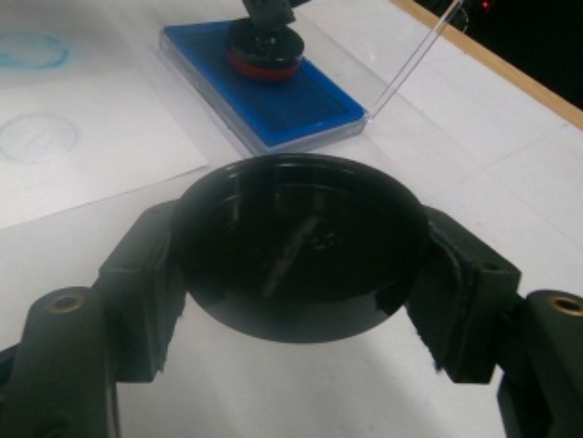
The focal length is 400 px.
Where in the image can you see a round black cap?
(301, 243)

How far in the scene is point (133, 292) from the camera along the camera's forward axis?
0.07 m

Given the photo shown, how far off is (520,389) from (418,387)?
0.11 metres

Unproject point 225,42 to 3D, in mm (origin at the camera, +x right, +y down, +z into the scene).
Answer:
(-49, -128, 284)

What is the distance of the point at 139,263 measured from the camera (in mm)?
72

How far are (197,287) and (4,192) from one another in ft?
0.48

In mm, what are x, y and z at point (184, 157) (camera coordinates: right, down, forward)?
(-61, -35, 220)

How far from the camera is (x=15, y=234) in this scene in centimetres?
16.3

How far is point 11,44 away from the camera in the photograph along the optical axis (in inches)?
9.55

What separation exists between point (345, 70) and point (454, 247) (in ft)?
0.92

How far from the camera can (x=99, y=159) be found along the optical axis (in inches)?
7.95

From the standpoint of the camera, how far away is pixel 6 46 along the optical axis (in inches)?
9.43

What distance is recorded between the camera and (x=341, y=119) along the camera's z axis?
0.26 metres

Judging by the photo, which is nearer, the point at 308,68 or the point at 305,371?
the point at 305,371

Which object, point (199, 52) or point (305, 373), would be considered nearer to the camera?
point (305, 373)

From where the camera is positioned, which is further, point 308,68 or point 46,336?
point 308,68

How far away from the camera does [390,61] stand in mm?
368

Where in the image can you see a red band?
(265, 73)
